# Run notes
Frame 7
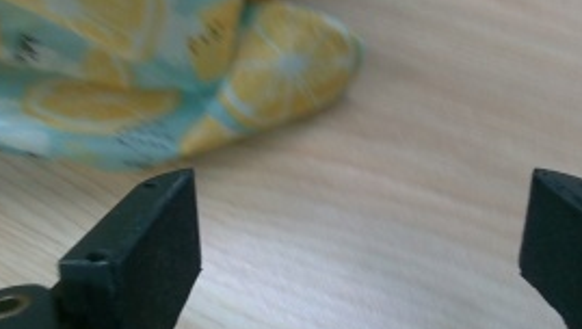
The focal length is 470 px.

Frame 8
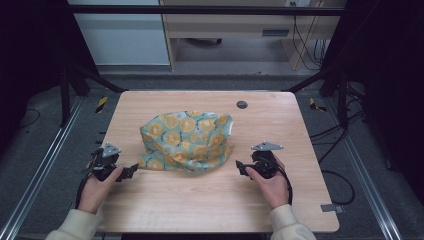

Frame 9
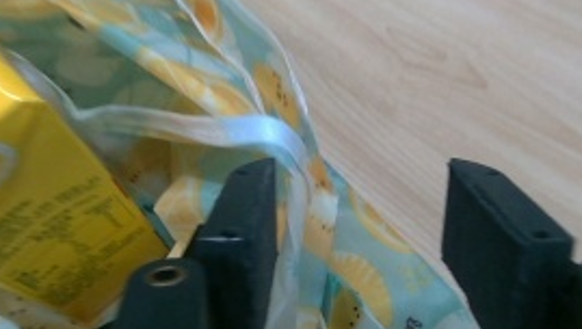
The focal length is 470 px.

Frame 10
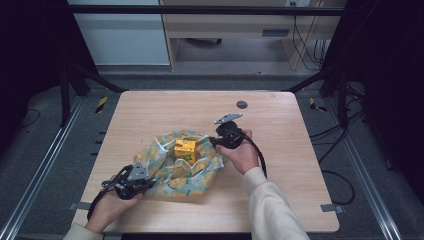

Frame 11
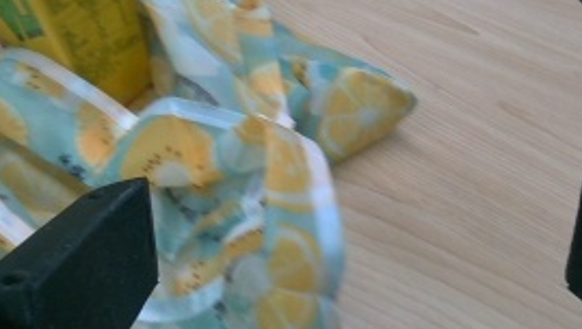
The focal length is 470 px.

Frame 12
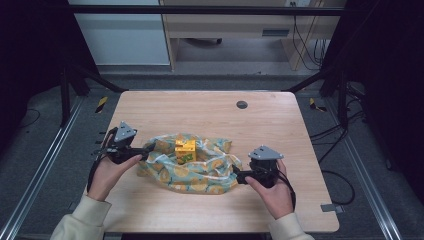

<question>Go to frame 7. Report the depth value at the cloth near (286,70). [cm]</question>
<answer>Approximately 16.7 cm.</answer>
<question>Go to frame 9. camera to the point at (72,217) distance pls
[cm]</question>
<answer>It's roughly 13.4 cm from the lens.</answer>
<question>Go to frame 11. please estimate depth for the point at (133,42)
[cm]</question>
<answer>22.9 cm from the camera.</answer>
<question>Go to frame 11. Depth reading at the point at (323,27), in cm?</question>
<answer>It's roughly 29.5 cm from the lens.</answer>
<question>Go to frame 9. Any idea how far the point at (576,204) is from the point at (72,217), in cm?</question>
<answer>19.4 cm or so.</answer>
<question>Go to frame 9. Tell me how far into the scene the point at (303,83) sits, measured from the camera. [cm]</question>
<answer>23.4 cm or so.</answer>
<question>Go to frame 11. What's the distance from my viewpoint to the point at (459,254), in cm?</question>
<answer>19.8 cm.</answer>
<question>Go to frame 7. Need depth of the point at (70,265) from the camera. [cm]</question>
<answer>I'd say 6.6 cm.</answer>
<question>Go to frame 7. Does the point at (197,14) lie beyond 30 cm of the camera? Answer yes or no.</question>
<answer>No.</answer>
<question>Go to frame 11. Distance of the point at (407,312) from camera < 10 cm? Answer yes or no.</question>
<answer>No.</answer>
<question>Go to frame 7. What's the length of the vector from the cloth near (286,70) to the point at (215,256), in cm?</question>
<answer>approx 6.9 cm</answer>
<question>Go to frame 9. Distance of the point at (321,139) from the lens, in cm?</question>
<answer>The camera is 21.8 cm from the point at (321,139).</answer>
